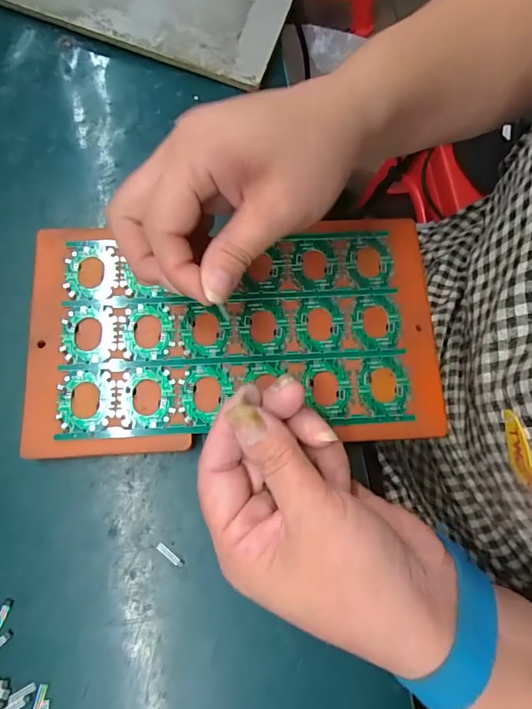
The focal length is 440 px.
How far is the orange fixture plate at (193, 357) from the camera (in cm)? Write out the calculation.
Endpoints: (26, 355), (435, 344)
True span ≈ 24.6 cm
Apparent span = √((435 - 26)² + (355 - 344)²) = 409 px
Depth = focal length · true span / apparent span = 440 · 24.6 / 409 = 26.5 cm
